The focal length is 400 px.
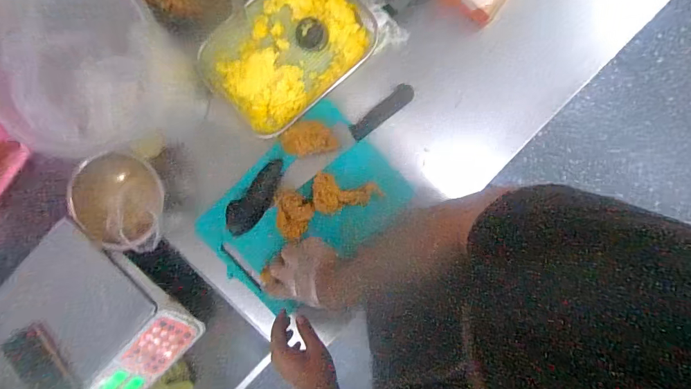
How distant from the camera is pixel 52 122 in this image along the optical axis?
65.0 centimetres

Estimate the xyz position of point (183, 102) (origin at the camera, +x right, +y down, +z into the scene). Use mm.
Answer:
(-278, -158, 680)

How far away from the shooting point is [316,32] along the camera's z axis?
2.391ft

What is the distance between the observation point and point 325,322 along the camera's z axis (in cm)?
65.5

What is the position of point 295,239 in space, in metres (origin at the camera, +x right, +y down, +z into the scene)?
(-0.086, 0.078, 0.694)

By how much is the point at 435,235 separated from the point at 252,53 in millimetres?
463

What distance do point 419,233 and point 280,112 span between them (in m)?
0.338

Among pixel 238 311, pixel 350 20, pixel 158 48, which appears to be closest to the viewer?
pixel 158 48

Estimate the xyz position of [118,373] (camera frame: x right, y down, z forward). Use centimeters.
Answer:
(-44.0, 34.6, 76.9)

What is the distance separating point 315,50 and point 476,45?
29.5cm

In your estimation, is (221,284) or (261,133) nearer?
(261,133)

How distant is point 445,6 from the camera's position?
0.703m

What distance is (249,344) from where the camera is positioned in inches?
33.06

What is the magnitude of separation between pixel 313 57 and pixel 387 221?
0.333 meters

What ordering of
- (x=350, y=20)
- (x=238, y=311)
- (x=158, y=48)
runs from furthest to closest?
(x=238, y=311) → (x=350, y=20) → (x=158, y=48)

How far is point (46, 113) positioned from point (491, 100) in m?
0.770

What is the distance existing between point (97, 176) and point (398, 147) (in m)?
0.579

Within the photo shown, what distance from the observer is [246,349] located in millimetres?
840

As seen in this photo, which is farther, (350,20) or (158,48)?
(350,20)

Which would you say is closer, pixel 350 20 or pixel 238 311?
pixel 350 20

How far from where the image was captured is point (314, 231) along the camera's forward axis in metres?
0.683

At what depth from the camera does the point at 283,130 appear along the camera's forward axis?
0.705m

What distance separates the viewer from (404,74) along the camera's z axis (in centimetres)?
74.8
